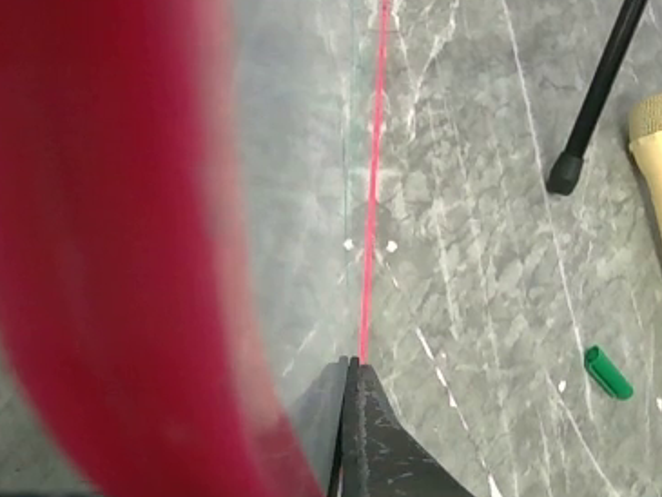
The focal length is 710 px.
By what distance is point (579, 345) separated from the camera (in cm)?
42.9

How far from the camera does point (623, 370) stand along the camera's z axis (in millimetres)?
450

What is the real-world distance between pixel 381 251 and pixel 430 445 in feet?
0.32

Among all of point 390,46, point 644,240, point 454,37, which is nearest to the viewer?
point 390,46

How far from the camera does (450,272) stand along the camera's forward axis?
380mm

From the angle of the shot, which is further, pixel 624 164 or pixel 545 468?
pixel 624 164

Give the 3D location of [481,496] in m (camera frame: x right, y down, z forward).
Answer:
(0.076, 0.125, 0.348)

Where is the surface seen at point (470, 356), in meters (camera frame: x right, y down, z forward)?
(0.074, 0.057, 0.371)

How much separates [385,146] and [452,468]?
0.554ft

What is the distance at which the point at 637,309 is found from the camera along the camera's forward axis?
0.48 meters

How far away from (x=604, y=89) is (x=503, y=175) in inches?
3.14

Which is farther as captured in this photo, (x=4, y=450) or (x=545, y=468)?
(x=545, y=468)

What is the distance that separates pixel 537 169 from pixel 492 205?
59mm

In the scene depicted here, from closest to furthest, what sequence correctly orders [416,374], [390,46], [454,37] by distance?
[416,374] → [390,46] → [454,37]

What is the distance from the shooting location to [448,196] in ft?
1.30

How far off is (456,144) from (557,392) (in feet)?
0.51

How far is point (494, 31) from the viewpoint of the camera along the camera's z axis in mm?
466

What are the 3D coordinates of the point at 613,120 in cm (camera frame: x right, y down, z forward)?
(21.2, -9.6, 52.9)

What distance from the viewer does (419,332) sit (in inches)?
13.95

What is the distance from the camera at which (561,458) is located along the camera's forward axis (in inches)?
15.41

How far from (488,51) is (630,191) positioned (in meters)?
0.16

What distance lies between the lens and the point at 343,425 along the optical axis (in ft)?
0.35

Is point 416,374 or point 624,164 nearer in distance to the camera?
point 416,374
